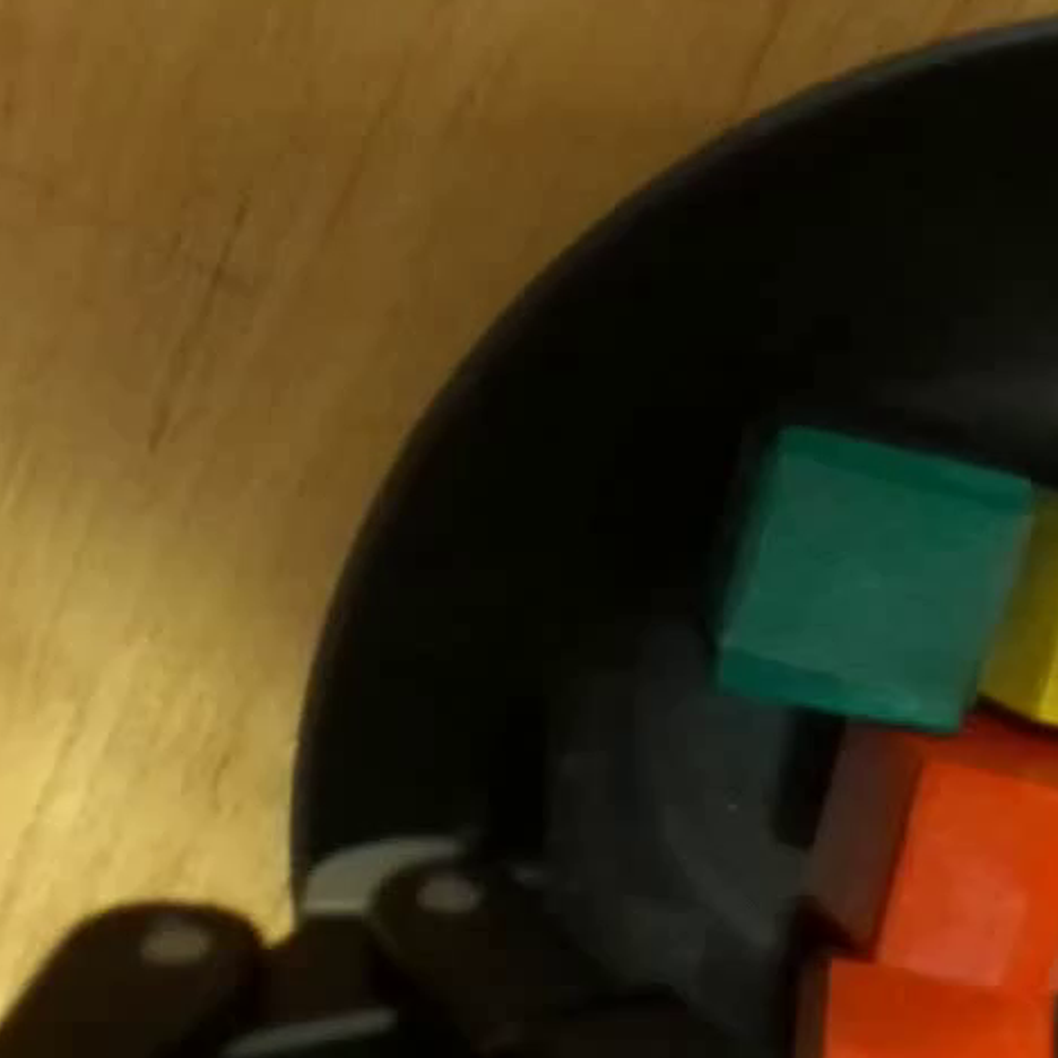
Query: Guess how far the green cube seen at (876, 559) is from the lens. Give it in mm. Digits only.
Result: 196
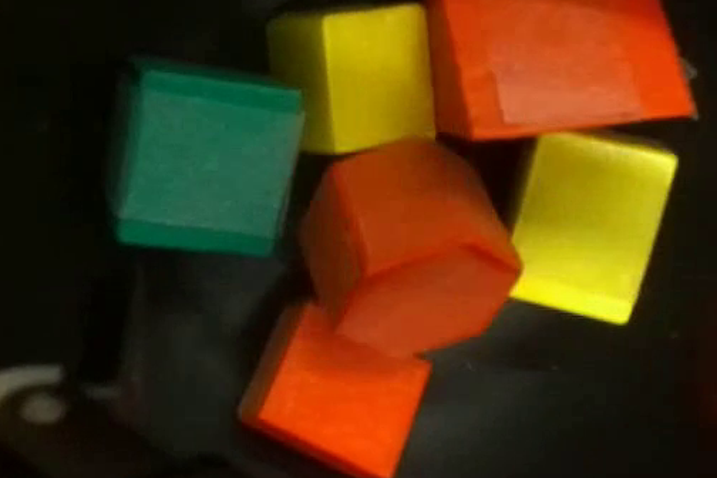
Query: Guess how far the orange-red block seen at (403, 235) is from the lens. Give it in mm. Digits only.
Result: 194
